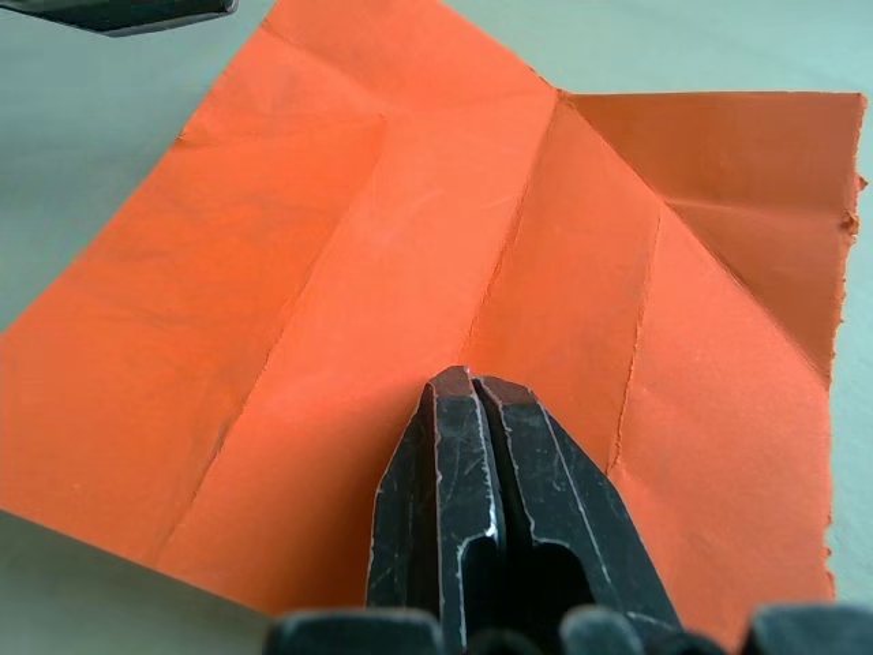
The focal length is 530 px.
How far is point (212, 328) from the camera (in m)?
0.104
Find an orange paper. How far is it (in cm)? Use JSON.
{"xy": [383, 208], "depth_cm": 12.3}
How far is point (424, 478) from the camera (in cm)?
6.6
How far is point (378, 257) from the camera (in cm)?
11.7
